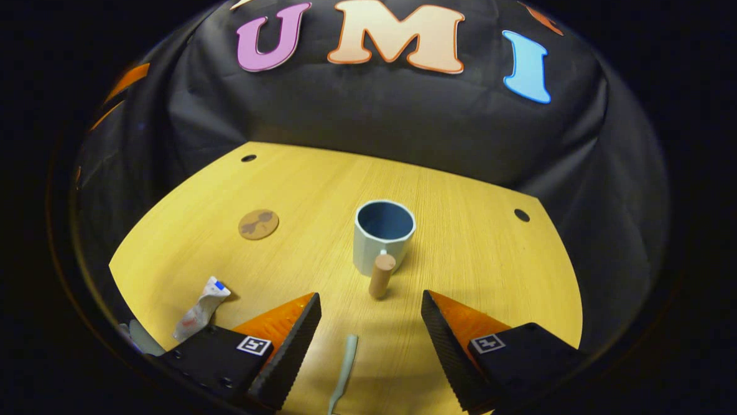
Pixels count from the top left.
So how far away from us is point (x=205, y=191) in this picture, in centimetres?
42.0 cm.
Depth reading at the pale wooden worktop near (x=471, y=242), in centimetres?
34.3 cm.
Tell me if the blue cap near (x=220, y=286) is farther away than the round brown cork coaster near (x=259, y=223). Write 1 for yes and 0 for no.
0
What is the depth value of point (x=218, y=269), in centimetres?
24.9 cm.
